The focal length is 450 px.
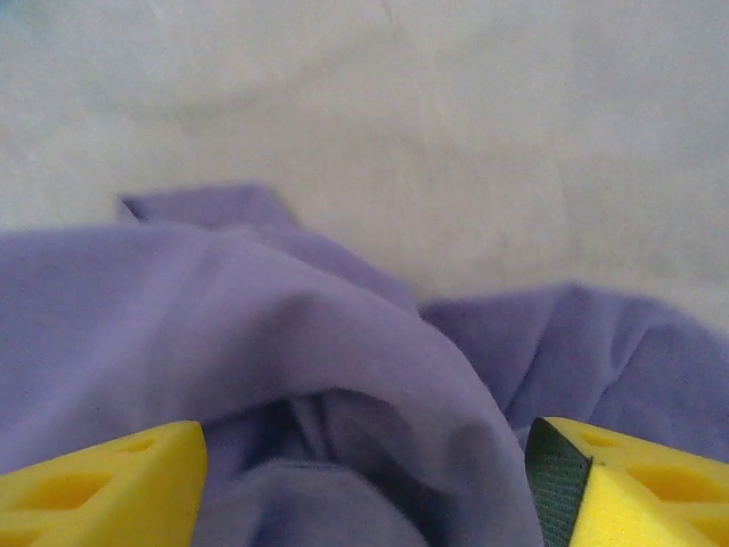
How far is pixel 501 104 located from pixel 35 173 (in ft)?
1.020

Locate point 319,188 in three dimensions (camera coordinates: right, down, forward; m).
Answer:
(-0.020, -0.045, 0.231)

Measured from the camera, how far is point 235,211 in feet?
0.800

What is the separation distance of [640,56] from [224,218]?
0.210m

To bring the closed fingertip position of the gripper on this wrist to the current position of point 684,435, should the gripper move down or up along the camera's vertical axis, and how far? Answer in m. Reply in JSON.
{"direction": "down", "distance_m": 0.024}

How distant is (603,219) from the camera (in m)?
0.184

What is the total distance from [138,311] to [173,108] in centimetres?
18.2

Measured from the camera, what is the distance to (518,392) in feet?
0.585

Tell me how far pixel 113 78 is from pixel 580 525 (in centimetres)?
34.5

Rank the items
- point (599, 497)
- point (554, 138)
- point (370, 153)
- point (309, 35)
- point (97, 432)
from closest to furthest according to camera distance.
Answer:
1. point (599, 497)
2. point (97, 432)
3. point (554, 138)
4. point (370, 153)
5. point (309, 35)

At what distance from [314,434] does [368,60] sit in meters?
0.185

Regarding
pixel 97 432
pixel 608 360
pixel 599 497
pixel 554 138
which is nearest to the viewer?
pixel 599 497

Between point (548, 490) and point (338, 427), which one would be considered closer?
point (548, 490)

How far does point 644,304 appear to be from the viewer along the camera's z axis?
0.171 meters

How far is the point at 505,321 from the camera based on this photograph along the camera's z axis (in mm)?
180

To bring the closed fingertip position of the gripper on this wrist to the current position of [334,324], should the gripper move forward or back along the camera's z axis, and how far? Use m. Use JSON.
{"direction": "forward", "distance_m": 0.033}

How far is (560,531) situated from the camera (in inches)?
3.13

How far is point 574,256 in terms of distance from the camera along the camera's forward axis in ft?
0.610

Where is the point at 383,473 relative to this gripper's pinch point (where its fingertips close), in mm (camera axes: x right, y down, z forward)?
(6, 25, 43)

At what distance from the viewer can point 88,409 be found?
0.128 m

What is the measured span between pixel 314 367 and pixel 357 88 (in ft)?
0.525

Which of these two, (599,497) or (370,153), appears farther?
(370,153)

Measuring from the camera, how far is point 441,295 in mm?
203

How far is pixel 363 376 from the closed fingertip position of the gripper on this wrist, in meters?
0.032

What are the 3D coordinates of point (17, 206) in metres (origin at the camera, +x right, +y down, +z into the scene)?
(-0.241, -0.048, 0.313)

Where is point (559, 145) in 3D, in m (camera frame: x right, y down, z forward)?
(0.087, -0.056, 0.193)

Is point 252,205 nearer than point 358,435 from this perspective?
No
